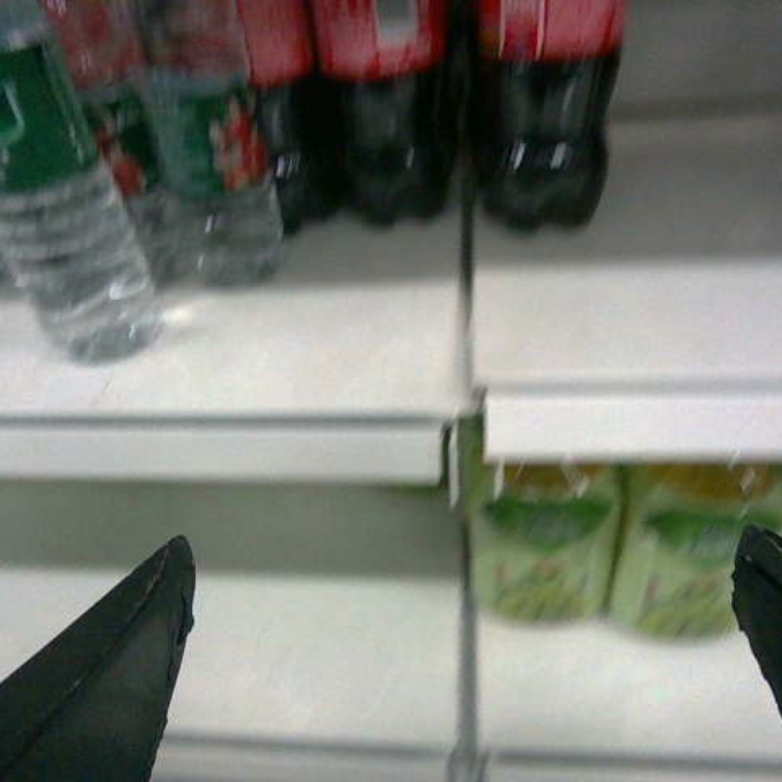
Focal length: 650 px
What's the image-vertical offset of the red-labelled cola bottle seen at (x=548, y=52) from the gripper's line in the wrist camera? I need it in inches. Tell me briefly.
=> About 2.4 in up.
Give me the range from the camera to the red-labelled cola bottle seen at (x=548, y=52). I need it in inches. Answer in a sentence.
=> It's about 13.1 in away.
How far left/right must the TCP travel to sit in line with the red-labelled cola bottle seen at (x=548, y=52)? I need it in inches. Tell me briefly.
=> 2.5 in right, approximately.
